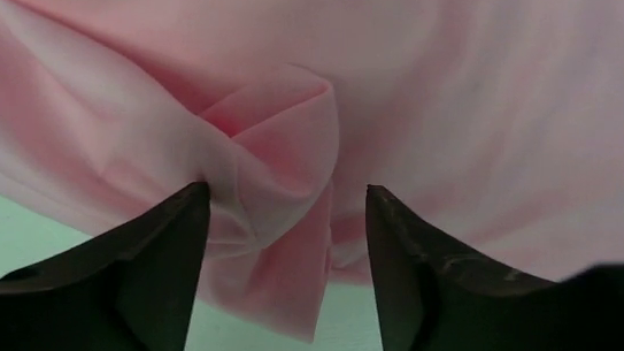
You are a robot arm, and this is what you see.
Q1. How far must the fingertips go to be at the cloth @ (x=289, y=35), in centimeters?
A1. 6.8 cm

